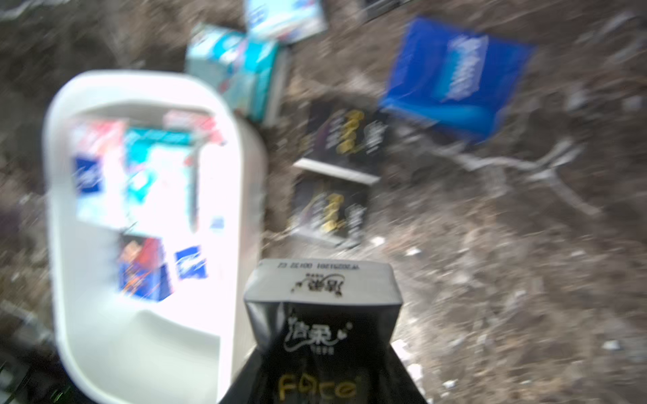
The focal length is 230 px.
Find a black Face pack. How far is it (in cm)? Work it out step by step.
Position in the image: (322, 304)
Edges: (253, 331), (393, 331)
Apparent size = 393 - 253 = 140 px
Physical size ≈ 3.8 cm
Distance from the camera = focal length * physical size / apparent size = 230 * 3.8 / 140 = 6.2 cm
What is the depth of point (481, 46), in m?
0.137
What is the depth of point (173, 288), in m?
0.202
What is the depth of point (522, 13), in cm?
15.4
